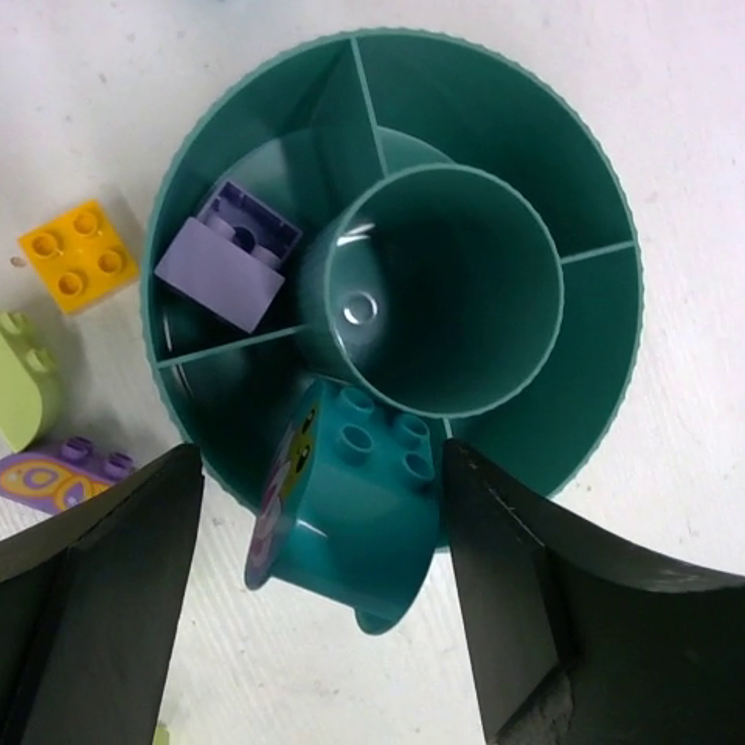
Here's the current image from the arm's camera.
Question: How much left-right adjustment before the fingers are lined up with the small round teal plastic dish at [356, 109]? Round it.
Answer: right: 1 centimeter

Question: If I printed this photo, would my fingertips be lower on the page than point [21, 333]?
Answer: yes

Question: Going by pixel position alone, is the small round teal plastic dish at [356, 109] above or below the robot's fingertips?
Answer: above

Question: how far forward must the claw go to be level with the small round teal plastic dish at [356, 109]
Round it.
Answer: approximately 9 centimeters

